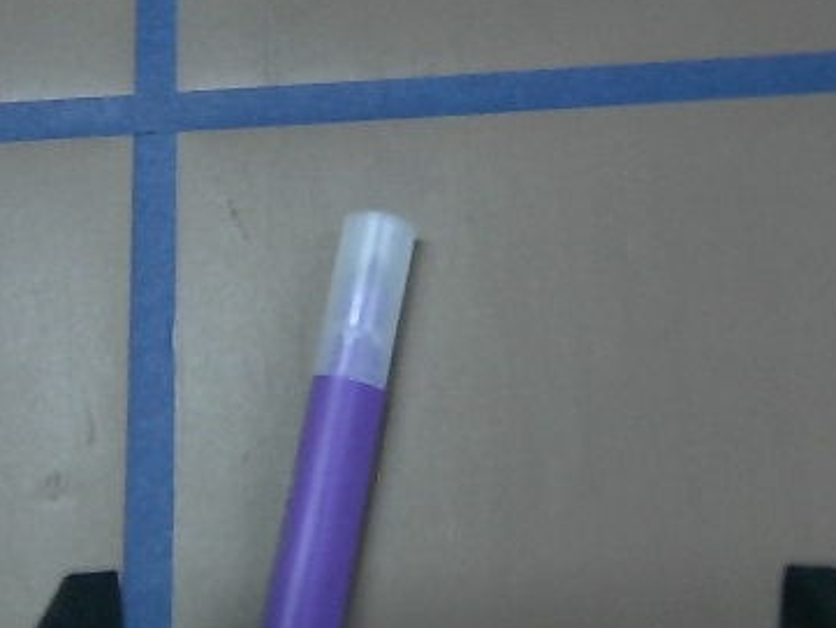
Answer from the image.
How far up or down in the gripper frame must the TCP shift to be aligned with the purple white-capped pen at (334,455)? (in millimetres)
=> up: 8 millimetres
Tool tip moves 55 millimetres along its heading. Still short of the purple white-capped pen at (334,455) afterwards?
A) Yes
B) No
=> B) No
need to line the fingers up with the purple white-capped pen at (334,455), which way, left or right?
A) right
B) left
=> B) left
